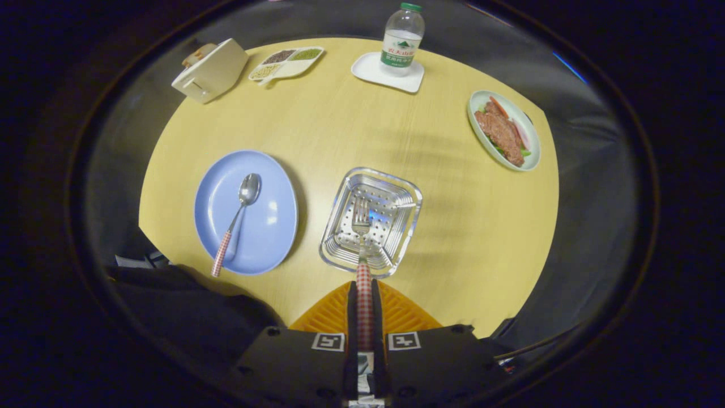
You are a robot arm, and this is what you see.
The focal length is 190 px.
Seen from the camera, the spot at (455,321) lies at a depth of 10.6 inches.
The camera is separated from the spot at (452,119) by 10.8 inches.
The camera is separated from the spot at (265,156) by 9.1 inches.
